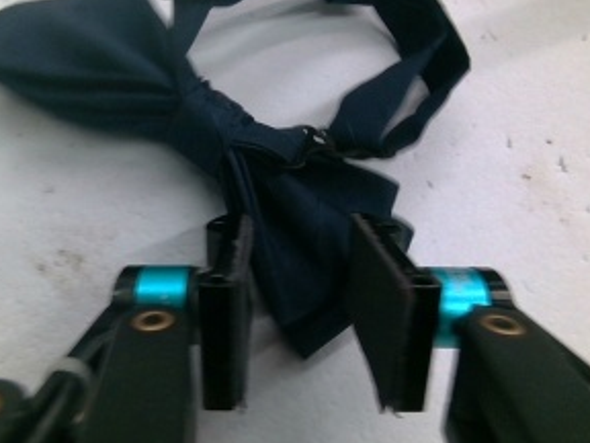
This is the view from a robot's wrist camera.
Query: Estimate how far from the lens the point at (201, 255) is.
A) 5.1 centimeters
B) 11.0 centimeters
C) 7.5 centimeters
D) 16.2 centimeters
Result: B
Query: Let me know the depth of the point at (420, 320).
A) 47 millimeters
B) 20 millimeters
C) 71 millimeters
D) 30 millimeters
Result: C
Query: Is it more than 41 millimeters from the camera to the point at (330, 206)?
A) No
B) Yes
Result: B
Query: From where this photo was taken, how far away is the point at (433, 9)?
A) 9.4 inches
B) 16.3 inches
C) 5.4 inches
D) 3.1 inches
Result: C
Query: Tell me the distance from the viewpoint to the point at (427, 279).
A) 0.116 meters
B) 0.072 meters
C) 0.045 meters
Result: B
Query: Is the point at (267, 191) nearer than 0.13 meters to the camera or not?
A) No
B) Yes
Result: B
